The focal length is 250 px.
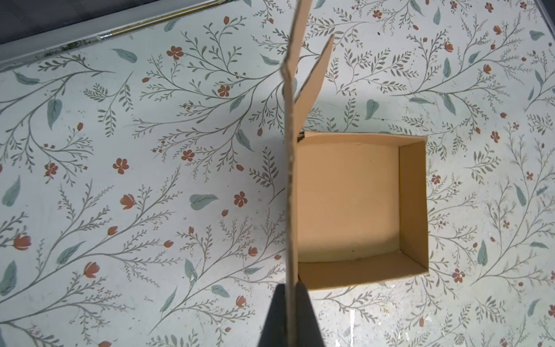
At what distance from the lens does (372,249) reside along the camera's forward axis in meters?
0.325

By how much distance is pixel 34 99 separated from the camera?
29.6 centimetres

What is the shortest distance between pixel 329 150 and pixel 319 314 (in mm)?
188

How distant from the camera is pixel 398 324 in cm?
33.4

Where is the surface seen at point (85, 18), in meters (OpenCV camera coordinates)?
(-0.248, -0.188, 0.326)

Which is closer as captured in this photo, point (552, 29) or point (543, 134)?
point (543, 134)

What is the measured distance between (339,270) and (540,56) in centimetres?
49.2

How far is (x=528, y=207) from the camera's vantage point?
0.376 m

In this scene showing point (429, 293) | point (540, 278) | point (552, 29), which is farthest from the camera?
point (552, 29)

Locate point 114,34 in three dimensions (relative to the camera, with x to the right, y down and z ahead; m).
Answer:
(-0.202, -0.163, 0.314)

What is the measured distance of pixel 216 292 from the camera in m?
0.308

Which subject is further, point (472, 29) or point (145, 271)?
point (472, 29)

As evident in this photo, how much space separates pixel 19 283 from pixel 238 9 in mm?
385

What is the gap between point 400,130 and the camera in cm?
35.7

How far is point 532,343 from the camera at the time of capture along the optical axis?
35.8 centimetres

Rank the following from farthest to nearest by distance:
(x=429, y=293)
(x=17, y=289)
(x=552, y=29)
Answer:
1. (x=552, y=29)
2. (x=429, y=293)
3. (x=17, y=289)

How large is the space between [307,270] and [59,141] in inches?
12.33

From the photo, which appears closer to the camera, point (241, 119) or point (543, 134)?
point (241, 119)

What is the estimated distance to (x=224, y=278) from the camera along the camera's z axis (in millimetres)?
310

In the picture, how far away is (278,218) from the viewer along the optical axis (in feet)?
1.063

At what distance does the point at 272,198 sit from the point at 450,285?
0.884ft

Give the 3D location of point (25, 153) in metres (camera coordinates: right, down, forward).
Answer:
(-0.277, -0.022, 0.291)

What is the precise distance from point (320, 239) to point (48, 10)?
1.354ft
